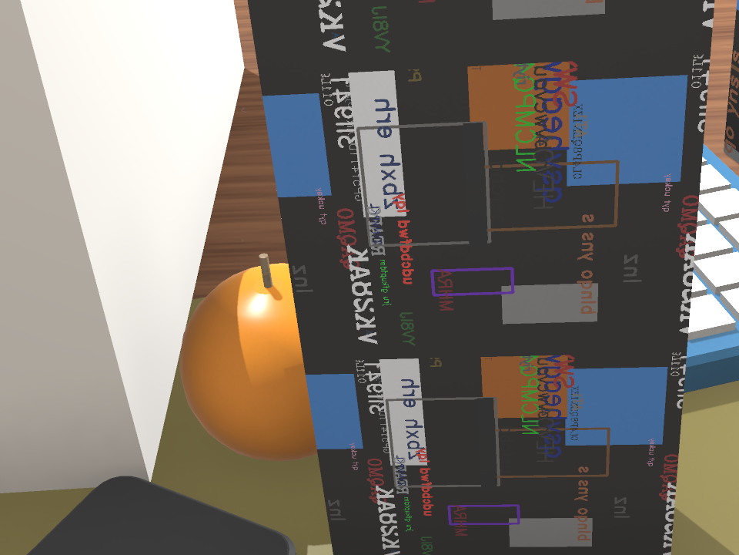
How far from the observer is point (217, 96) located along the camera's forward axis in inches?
20.13

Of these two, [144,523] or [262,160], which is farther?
[262,160]

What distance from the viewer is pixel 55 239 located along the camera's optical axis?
30.0 cm

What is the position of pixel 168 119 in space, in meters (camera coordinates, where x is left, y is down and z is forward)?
(0.071, -0.055, 0.409)

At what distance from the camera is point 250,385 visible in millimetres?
319

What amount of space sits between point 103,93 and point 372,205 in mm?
122

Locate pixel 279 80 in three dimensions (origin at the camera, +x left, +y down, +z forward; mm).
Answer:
(17, -38, 225)

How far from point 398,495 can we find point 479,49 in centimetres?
11.8

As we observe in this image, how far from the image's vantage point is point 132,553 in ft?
1.033

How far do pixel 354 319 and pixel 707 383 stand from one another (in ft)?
0.491

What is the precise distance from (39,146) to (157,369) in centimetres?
10.4

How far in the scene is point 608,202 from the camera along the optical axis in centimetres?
23.5

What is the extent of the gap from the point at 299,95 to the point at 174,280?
0.609 feet

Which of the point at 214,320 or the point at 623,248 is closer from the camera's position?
the point at 623,248

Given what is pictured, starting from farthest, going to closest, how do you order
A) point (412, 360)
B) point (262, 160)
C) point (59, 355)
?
point (262, 160)
point (59, 355)
point (412, 360)

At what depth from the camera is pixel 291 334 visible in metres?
0.320

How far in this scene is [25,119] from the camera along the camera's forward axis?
0.922ft

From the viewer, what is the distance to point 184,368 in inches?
13.16

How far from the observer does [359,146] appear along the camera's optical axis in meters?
0.232

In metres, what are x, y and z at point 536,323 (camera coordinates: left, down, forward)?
(-0.036, 0.010, 0.253)

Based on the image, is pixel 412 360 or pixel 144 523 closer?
pixel 412 360

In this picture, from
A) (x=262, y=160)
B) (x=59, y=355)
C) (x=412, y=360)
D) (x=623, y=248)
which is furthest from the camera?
(x=262, y=160)

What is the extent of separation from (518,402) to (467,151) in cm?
6.6
